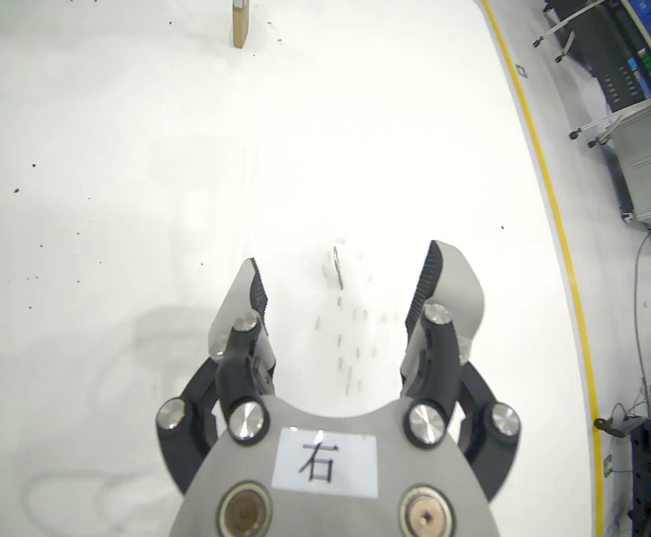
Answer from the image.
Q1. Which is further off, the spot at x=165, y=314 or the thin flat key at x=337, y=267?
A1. The thin flat key at x=337, y=267.

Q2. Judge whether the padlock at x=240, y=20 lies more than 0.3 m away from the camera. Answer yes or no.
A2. No.

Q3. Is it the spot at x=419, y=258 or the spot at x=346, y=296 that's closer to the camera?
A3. The spot at x=346, y=296.

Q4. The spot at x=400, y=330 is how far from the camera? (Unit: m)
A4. Roughly 0.204 m.

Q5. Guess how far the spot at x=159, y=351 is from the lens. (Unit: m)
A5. Roughly 0.155 m.

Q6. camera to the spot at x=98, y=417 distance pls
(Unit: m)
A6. Roughly 0.138 m.

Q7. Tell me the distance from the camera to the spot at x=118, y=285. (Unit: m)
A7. Roughly 0.157 m.

